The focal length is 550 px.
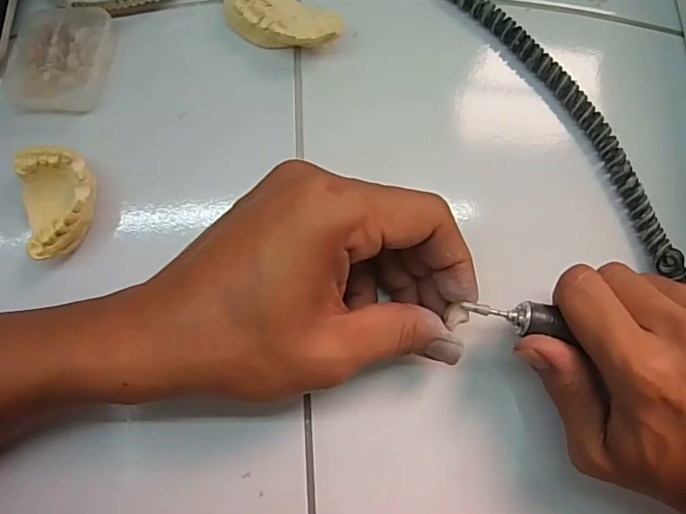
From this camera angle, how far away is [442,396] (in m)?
0.26

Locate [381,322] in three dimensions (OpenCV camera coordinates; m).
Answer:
(0.015, 0.026, 0.216)

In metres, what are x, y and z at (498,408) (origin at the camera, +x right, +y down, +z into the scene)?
(0.076, 0.072, 0.254)

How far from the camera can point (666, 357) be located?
189 millimetres

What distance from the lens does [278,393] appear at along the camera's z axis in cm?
19.7

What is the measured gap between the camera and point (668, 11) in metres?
0.28

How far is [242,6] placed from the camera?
25.0 centimetres

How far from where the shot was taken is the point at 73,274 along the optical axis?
0.25 m

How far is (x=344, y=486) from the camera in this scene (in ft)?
0.83

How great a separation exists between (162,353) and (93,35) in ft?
0.60

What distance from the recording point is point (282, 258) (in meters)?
0.18

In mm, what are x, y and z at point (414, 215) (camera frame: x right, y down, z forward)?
(26, -15, 203)

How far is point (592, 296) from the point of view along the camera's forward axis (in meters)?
0.21
